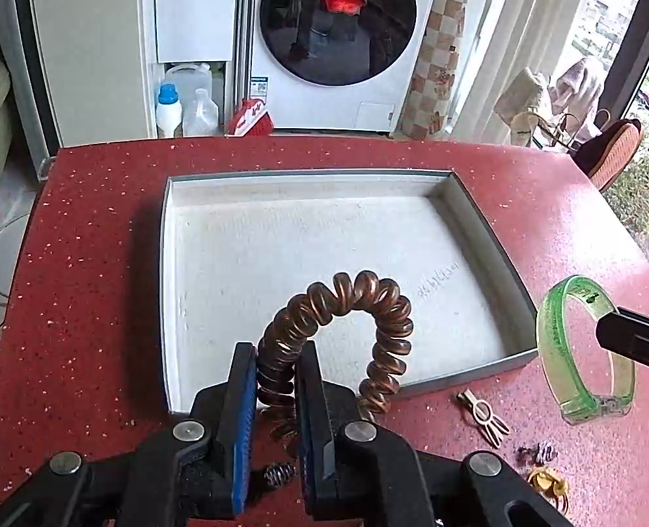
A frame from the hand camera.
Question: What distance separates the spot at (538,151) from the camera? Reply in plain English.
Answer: The spot at (538,151) appears at a camera distance of 0.561 m.

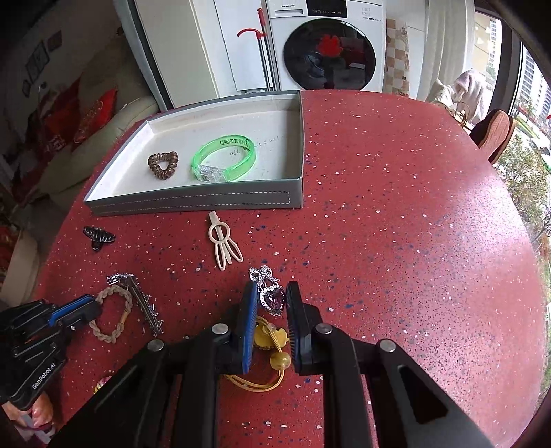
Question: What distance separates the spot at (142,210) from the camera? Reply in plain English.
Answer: The spot at (142,210) appears at a camera distance of 0.212 m.

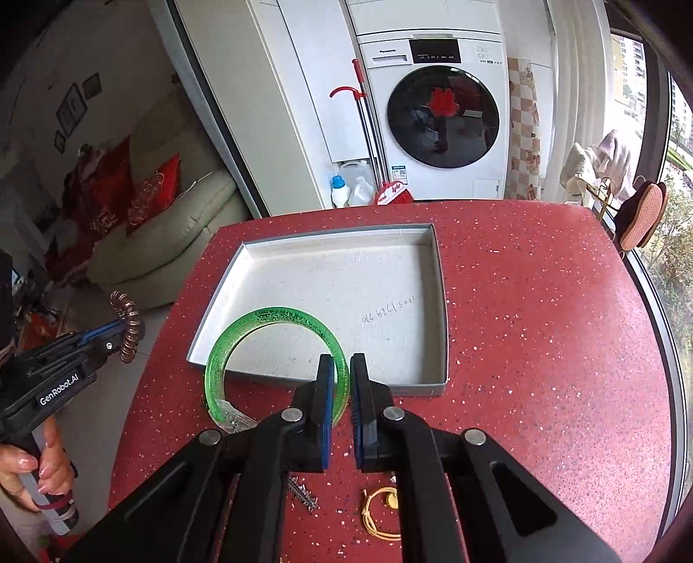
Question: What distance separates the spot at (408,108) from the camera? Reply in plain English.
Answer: The spot at (408,108) appears at a camera distance of 0.884 m.

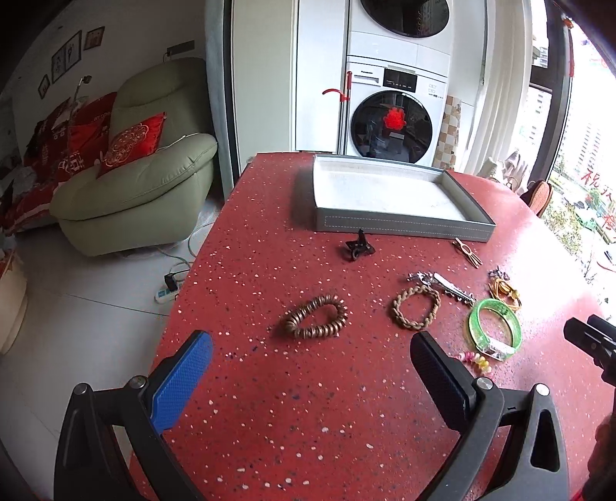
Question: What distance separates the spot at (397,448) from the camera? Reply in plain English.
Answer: The spot at (397,448) appears at a camera distance of 0.132 m.

